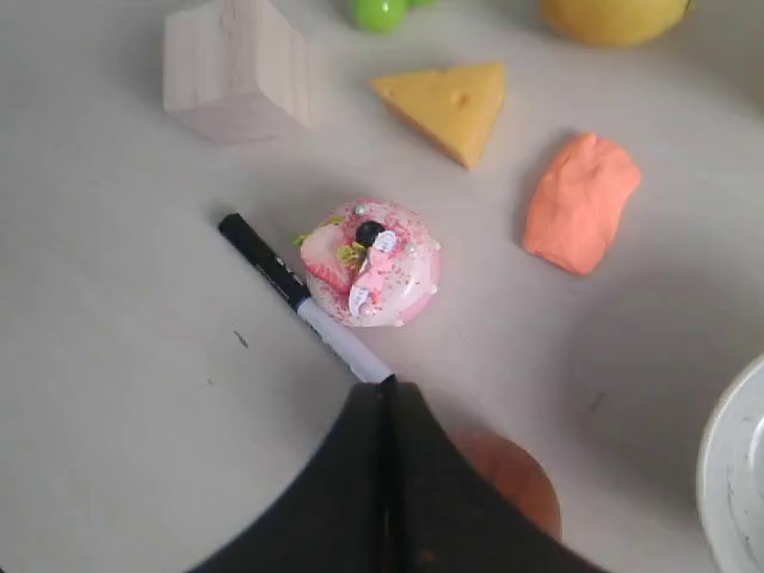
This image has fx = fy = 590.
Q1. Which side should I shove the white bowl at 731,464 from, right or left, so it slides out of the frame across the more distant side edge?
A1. Right

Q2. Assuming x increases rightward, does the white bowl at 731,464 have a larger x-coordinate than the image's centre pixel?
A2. Yes

